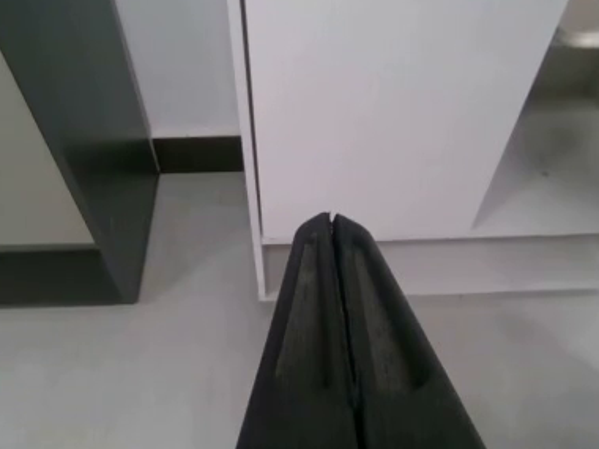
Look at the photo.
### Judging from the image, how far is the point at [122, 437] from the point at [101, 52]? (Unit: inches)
17.7 in

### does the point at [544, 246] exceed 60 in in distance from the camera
no

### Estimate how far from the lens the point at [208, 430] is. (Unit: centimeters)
58.4 cm

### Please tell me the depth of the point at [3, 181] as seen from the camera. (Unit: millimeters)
509 mm

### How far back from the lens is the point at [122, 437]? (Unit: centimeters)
58.0 cm

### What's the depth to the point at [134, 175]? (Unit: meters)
0.711 m

